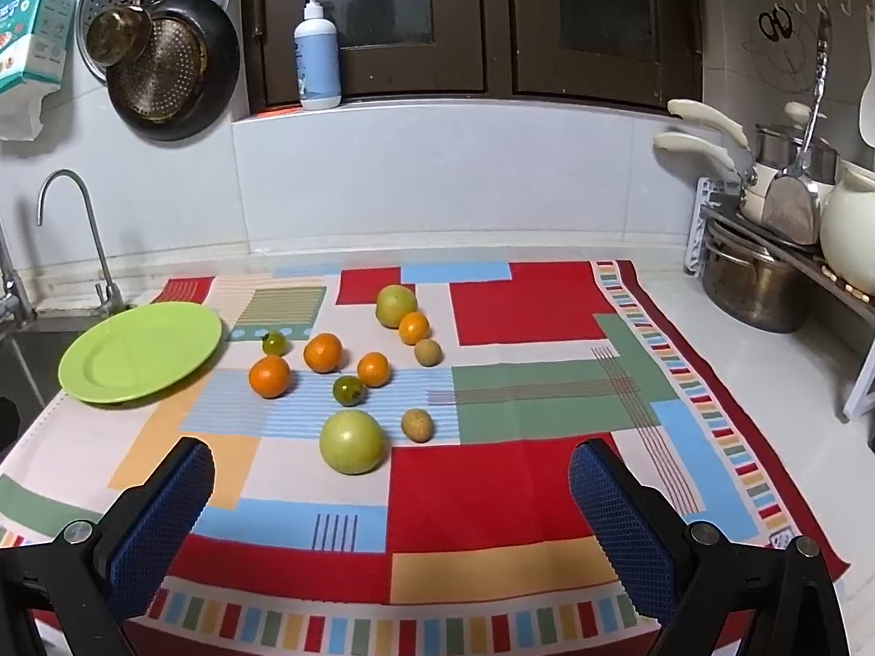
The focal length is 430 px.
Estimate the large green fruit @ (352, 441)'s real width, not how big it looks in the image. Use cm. 5.1 centimetres
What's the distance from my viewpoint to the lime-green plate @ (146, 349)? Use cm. 48.1 centimetres
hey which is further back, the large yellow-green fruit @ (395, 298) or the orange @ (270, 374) the large yellow-green fruit
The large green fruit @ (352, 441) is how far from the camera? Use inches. 12.0 inches
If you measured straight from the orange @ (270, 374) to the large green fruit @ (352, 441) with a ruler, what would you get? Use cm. 12.8 centimetres
